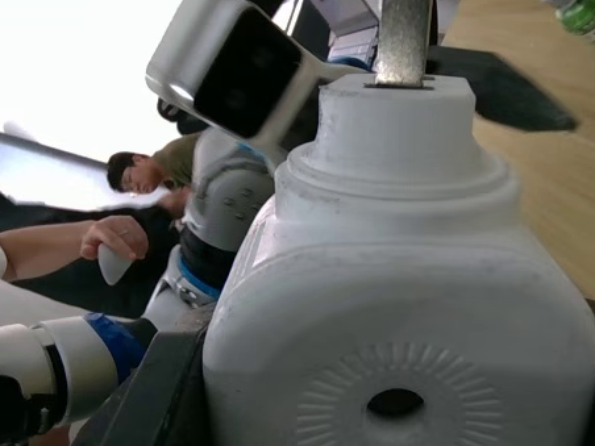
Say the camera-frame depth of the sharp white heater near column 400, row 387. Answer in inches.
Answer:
2.8
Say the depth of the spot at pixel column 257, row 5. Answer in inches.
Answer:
6.8
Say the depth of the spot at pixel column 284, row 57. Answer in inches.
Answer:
7.3
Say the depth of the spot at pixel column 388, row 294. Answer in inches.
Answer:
2.5
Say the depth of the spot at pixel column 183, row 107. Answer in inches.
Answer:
7.2
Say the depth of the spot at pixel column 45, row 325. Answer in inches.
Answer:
12.5
